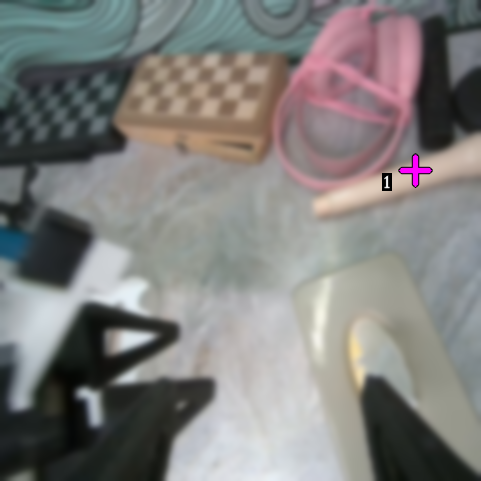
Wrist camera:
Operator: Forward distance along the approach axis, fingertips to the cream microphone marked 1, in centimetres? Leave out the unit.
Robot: 27.0
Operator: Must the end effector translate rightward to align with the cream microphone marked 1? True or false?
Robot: True
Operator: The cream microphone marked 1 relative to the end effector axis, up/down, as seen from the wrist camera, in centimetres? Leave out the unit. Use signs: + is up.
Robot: 0.9
